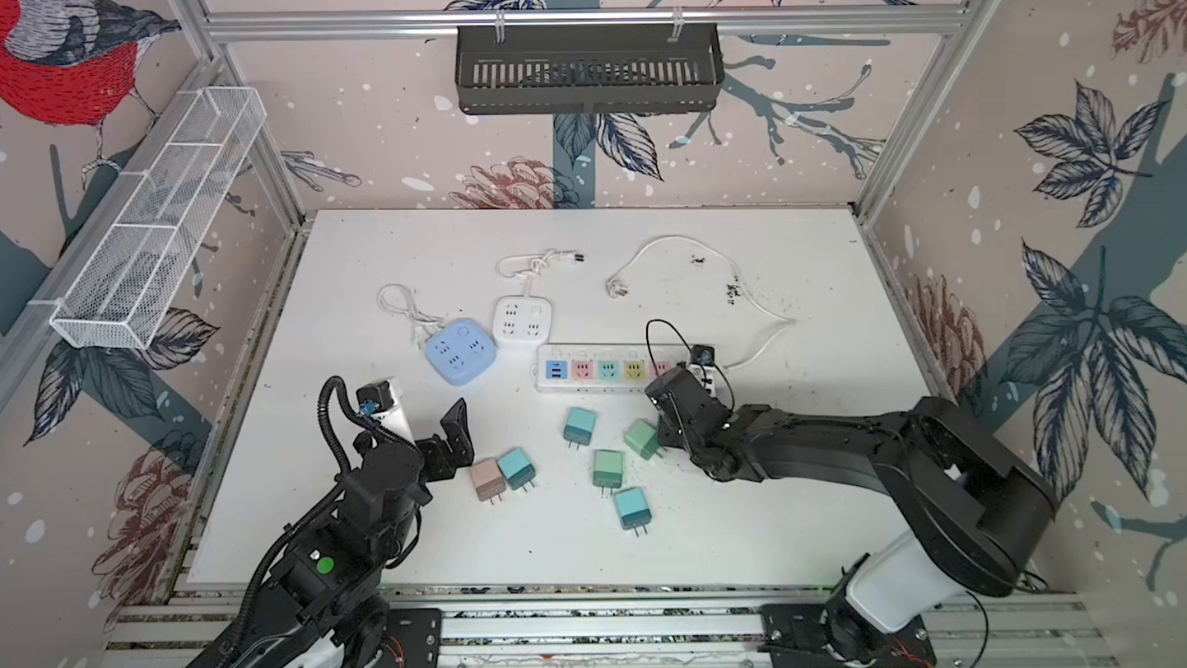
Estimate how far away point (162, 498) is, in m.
0.87
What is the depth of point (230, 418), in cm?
100.5
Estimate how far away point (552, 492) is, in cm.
87.0
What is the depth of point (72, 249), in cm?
69.7
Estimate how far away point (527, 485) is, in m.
0.87
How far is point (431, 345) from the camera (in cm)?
100.7
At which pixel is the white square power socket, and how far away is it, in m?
(517, 318), 1.039 m
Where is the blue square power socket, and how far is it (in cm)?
(463, 350), 100.1 cm
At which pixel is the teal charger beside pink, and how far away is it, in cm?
(517, 468), 87.4 cm
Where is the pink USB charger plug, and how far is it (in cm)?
(487, 480), 86.2 cm
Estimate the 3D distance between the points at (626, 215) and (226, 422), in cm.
82.8
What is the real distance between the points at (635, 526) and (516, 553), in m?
0.17
